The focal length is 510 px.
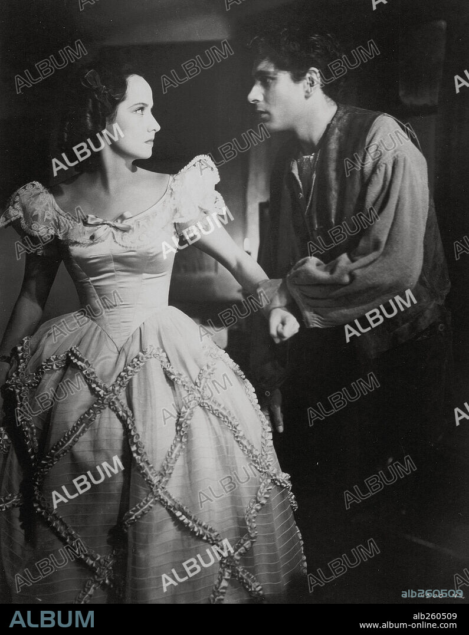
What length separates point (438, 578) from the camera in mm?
1620

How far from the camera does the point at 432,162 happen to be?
1.59 meters

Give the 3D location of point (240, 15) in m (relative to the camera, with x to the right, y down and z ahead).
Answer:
(0.02, -0.94, 1.61)

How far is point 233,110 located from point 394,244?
25.4 inches

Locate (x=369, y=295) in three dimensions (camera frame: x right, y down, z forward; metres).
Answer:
(0.40, -0.07, 1.55)

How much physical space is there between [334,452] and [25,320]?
1050 millimetres

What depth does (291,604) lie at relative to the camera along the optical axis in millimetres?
1566

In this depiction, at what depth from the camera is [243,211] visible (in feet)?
5.20

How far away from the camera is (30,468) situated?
154cm

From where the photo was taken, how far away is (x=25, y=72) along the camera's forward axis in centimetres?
165

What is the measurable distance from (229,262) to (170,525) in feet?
2.58

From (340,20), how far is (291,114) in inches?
13.2

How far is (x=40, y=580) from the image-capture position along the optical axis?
153cm

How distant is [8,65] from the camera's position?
1657mm

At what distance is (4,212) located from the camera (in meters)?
1.63

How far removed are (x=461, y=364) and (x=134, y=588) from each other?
1.19m

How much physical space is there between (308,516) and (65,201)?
1228 millimetres

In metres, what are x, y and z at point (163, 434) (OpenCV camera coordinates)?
(-0.20, 0.34, 1.48)
